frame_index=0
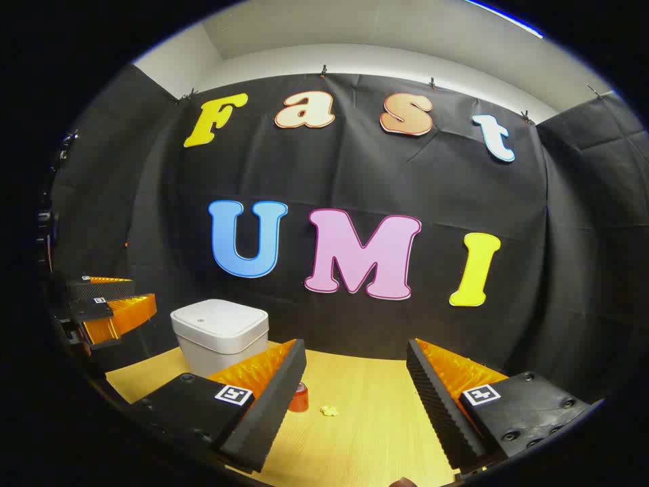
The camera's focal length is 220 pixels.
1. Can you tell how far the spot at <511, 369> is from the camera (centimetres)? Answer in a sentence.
The distance from the camera to the spot at <511, 369> is 59.7 centimeters.
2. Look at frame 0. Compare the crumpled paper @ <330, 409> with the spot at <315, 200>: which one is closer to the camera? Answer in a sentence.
Checking the crumpled paper @ <330, 409> against the spot at <315, 200>, the one with less depth is the crumpled paper @ <330, 409>.
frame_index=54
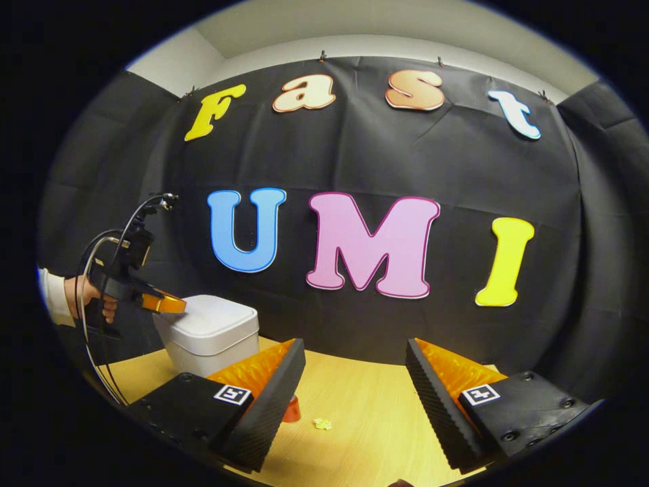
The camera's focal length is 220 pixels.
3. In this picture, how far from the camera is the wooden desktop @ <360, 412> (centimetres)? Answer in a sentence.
The range from the camera to the wooden desktop @ <360, 412> is 42.3 centimeters.
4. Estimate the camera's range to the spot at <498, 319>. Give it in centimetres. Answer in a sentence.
In this image, the depth of the spot at <498, 319> is roughly 52.2 centimeters.
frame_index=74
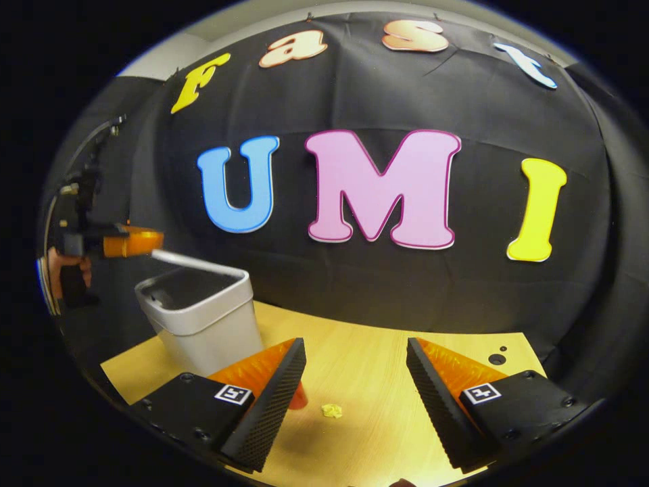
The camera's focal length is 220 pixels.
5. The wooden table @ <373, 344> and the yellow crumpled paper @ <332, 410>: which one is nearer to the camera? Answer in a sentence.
In the depth comparison of the wooden table @ <373, 344> and the yellow crumpled paper @ <332, 410>, the closer one is the yellow crumpled paper.
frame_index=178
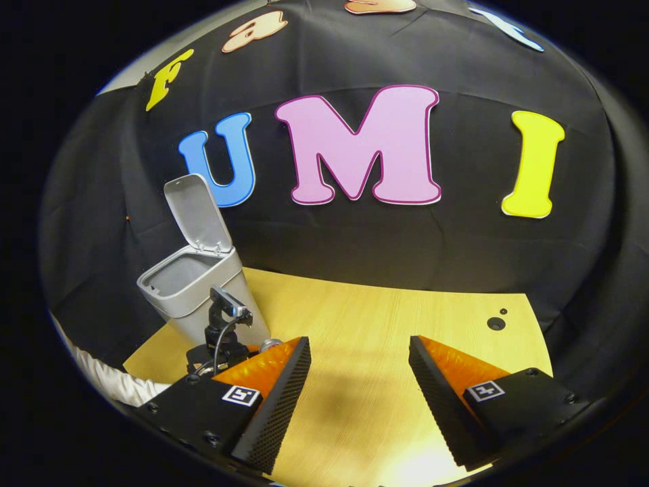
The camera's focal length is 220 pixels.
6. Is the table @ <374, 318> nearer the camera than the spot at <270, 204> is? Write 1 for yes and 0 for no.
1
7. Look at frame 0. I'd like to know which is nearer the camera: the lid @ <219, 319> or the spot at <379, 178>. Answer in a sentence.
When the lid @ <219, 319> and the spot at <379, 178> are compared by distance to the camera, the closer is the lid @ <219, 319>.
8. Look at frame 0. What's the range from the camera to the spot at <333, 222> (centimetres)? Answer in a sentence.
From the look of it, the spot at <333, 222> is 76.6 centimeters from the camera.
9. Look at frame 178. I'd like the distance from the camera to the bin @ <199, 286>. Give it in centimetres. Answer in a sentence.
The bin @ <199, 286> is at a depth of 35.7 centimeters.
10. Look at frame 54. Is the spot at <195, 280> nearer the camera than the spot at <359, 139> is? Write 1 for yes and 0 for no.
0
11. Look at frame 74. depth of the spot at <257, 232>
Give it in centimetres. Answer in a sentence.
From the lens, the spot at <257, 232> is about 69.0 centimeters away.
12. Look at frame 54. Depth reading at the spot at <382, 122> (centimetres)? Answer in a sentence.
The z-distance from the camera to the spot at <382, 122> is 59.4 centimeters.
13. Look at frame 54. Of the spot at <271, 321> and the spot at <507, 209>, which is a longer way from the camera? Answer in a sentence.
Comparing the spot at <271, 321> with the spot at <507, 209>, the object at greater depth is the spot at <271, 321>.
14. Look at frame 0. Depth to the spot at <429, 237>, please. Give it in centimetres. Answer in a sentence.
From where the picture was taken, the spot at <429, 237> is about 70.5 centimeters away.
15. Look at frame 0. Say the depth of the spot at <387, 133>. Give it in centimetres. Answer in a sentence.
The spot at <387, 133> has a depth from the camera of 71.4 centimeters.
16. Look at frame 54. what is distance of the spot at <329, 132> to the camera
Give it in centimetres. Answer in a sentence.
Seen from the camera, the spot at <329, 132> lies at a depth of 65.0 centimeters.
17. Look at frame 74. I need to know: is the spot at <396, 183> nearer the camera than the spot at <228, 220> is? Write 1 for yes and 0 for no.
1
